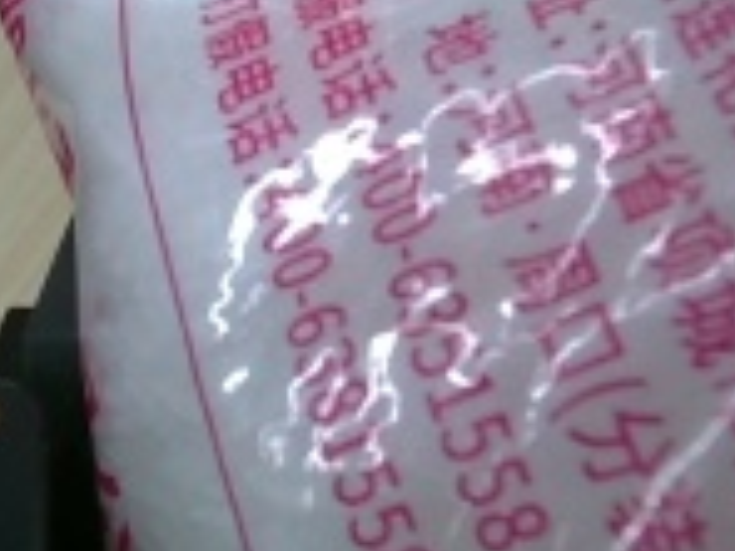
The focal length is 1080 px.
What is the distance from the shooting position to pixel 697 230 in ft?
0.228

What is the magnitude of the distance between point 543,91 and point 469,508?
0.097 feet

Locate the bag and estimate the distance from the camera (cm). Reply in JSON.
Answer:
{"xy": [717, 156], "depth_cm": 7.1}

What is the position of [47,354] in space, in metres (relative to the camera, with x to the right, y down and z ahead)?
(-0.026, 0.006, 0.085)

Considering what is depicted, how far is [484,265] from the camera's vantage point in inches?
2.88

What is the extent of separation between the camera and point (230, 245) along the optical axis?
0.260 feet

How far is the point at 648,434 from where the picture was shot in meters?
0.065

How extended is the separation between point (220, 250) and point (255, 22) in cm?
2.0

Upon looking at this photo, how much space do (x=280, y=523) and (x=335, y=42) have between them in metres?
0.037

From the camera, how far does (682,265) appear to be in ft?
0.226

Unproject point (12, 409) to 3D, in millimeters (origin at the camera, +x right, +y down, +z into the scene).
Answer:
(-26, 10, 77)

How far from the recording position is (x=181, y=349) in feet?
0.253

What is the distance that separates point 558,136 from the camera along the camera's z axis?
0.247ft

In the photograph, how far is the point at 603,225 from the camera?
72 millimetres
